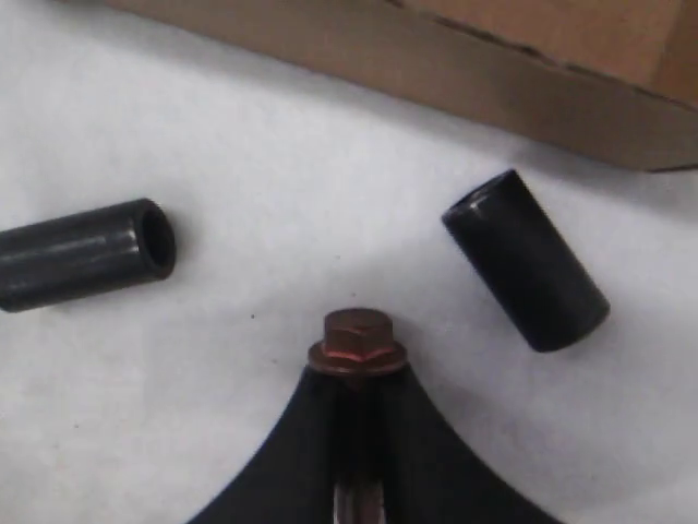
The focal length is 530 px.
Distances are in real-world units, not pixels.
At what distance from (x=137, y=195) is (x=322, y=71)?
5.3 centimetres

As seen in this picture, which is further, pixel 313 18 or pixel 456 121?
pixel 456 121

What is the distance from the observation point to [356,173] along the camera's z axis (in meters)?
0.129

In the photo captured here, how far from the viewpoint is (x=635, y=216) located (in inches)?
5.12

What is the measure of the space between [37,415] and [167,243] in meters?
0.055

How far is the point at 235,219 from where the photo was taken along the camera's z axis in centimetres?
12.9

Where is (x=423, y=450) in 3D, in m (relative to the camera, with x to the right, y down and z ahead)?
(0.010, 0.032, 0.081)

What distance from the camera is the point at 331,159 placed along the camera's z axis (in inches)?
5.05

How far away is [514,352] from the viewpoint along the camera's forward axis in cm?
13.2

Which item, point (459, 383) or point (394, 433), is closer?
point (394, 433)

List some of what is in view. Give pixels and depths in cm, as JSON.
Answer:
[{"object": "cardboard box", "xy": [458, 70], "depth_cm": 9.1}, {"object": "bolt", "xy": [358, 333], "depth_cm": 10.5}]

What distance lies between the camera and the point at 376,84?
0.380 feet

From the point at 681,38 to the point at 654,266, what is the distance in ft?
0.173

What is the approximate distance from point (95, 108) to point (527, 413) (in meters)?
0.126

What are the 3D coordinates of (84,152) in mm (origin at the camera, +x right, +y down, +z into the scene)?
(-63, -20, 126)

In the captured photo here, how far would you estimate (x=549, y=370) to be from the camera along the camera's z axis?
0.132 metres

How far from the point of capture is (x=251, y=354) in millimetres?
131
